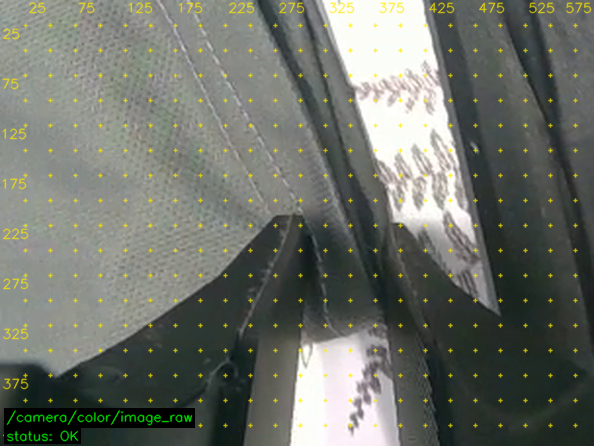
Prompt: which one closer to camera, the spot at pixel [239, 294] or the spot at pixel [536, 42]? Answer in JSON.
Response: {"value": "spot at pixel [239, 294]"}

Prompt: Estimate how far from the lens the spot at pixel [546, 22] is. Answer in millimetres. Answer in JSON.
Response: {"value_mm": 139}

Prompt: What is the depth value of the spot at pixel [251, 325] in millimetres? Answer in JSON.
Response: {"value_mm": 92}

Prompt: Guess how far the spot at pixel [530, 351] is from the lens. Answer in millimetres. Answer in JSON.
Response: {"value_mm": 84}

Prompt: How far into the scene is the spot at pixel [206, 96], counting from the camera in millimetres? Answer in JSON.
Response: {"value_mm": 158}

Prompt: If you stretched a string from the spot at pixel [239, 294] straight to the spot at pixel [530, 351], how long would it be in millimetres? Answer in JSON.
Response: {"value_mm": 39}

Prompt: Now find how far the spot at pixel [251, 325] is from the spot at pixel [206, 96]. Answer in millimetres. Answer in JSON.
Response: {"value_mm": 77}

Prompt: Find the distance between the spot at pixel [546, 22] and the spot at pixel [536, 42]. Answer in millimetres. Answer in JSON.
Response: {"value_mm": 4}

